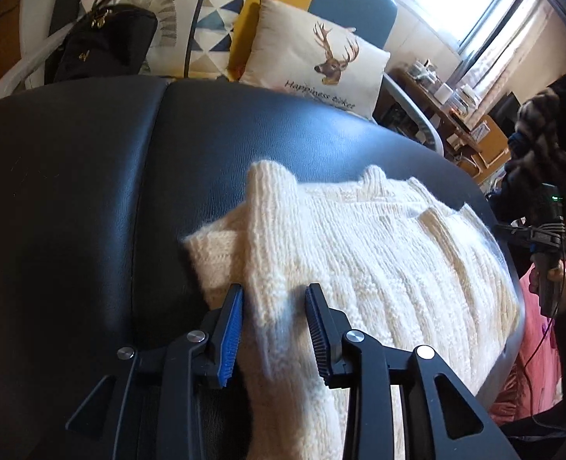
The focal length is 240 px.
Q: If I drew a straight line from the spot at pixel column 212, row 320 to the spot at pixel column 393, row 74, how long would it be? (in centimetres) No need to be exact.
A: 149 cm
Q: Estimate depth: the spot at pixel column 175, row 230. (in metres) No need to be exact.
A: 0.15 m
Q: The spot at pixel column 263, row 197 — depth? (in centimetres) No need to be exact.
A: 15 cm
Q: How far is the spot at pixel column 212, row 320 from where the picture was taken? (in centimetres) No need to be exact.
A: 9 cm
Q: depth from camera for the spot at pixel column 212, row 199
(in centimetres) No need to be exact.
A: 18 cm
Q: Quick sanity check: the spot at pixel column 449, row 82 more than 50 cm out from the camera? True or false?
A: true
